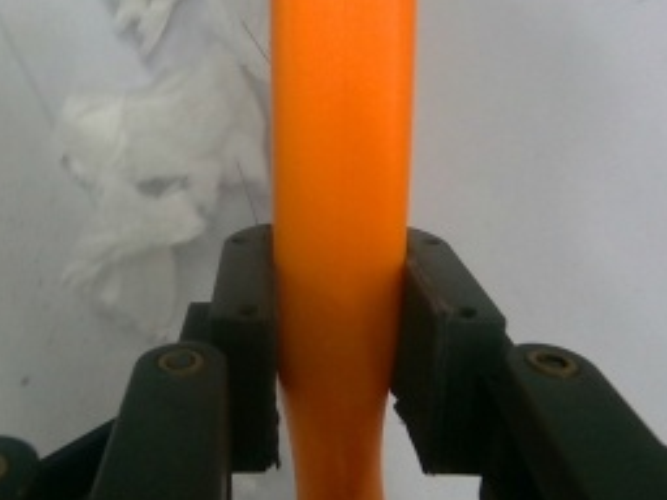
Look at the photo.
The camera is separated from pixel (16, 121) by 179 millimeters.
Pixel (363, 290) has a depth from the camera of 91 millimeters.
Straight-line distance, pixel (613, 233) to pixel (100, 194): 170 millimeters.
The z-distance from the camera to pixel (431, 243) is 107 millimeters.
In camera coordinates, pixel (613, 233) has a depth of 196 millimeters.
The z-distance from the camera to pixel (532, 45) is 197 millimeters.
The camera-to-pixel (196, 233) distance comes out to 182 millimeters.
